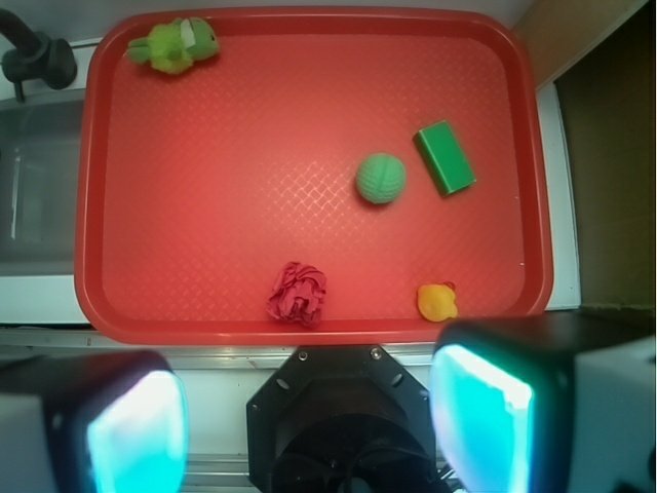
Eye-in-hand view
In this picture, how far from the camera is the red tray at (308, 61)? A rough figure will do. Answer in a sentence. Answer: It's about 317 mm away.
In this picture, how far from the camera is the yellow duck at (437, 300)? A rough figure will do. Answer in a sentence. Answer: It's about 285 mm away.
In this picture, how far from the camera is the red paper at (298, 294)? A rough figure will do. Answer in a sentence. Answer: It's about 276 mm away.
